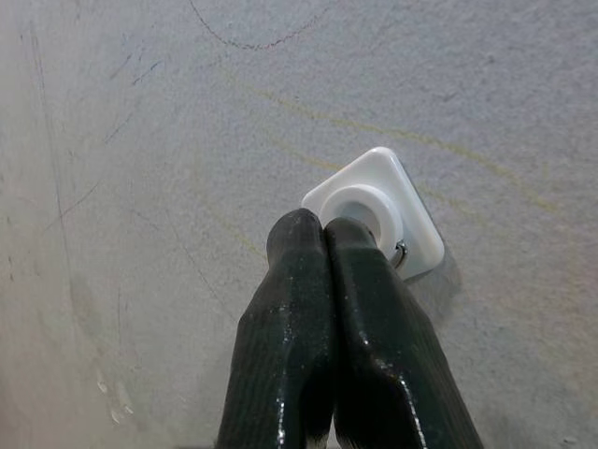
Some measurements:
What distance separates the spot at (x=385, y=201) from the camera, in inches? 5.0 in
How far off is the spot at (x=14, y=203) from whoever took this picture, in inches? 16.4 in
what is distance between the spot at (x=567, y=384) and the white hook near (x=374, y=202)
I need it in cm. 7.6 cm
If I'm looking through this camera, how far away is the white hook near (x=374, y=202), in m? 0.129 m
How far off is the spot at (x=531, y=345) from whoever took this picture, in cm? 11.3 cm
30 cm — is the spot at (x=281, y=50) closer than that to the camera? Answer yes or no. yes
